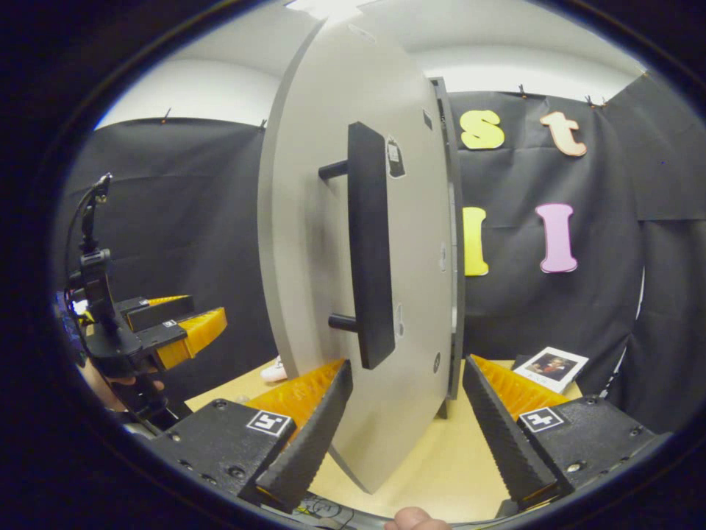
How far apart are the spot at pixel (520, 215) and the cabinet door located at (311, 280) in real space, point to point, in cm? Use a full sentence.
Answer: The estimated distance from the cabinet door located at (311, 280) to the spot at pixel (520, 215) is 83.3 cm.
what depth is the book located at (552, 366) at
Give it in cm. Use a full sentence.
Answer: The range from the camera to the book located at (552, 366) is 39.3 cm.
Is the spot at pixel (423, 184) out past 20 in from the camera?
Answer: no
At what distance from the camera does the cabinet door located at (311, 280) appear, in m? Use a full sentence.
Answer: From the lens, the cabinet door located at (311, 280) is about 0.144 m away.
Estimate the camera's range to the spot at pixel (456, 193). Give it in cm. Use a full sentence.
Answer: In camera coordinates, the spot at pixel (456, 193) has a depth of 35.9 cm.
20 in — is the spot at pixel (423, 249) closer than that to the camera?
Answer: yes
